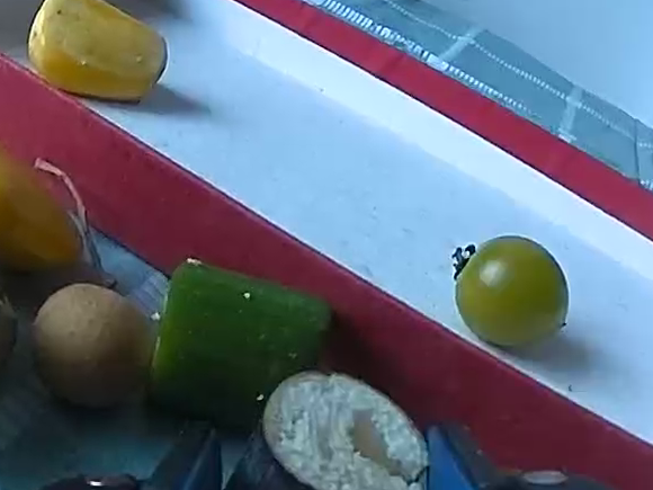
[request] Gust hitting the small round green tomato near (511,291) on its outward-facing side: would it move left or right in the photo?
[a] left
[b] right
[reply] [a] left
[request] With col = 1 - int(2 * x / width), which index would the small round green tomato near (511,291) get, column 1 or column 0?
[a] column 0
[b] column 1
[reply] [a] column 0
